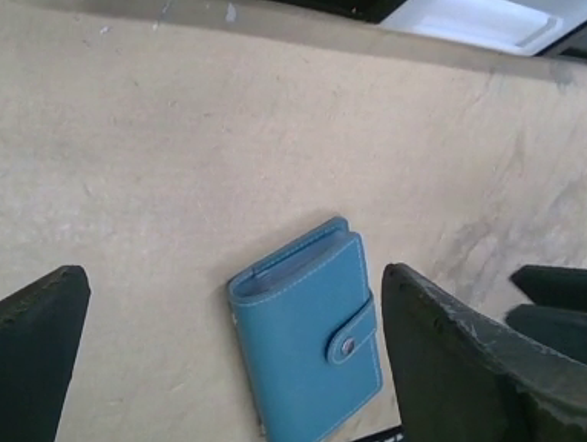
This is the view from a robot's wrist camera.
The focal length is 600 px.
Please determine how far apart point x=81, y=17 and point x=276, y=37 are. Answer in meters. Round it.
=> That's roughly 0.08 m.
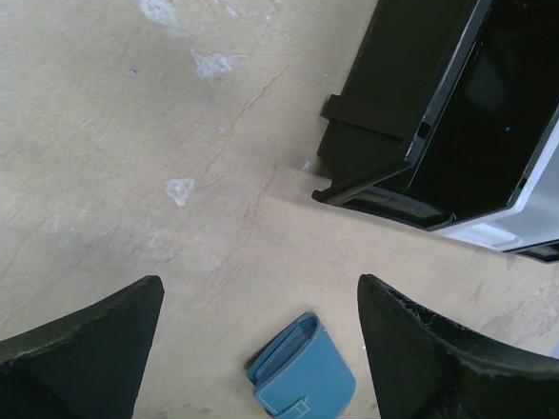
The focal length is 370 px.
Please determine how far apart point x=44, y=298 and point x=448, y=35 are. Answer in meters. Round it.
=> That's roughly 0.24 m.
